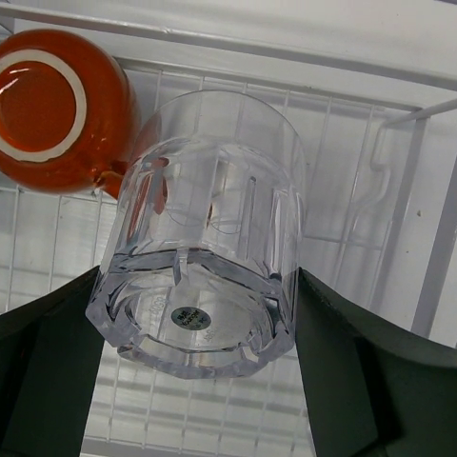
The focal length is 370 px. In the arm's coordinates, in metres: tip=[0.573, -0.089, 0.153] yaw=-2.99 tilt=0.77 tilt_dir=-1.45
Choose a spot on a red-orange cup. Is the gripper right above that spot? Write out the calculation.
Red-orange cup: at (42, 105)
Going straight down, the gripper lands at: (201, 275)
Gap right in the picture ~ -0.074 m
Gap up in the picture ~ 0.072 m
Picture right, in the arm's axes = (cos(yaw), sin(yaw)) = (cos(-2.99), sin(-2.99)) = (-0.989, -0.151)
Picture up, in the arm's axes = (-sin(yaw), cos(yaw)) = (0.151, -0.989)
Move = gap right * picture right + gap up * picture up = -0.074 * (-0.989, -0.151) + 0.072 * (0.151, -0.989) = (0.084, -0.060) m
Goal = tip + move = (0.573, -0.089) + (0.084, -0.060) = (0.657, -0.149) m
Length of the move = sqrt(0.084**2 + (-0.060)**2) = 0.103 m
Lined up (within 0.02 m)? 0.103 >= 0.02, so no
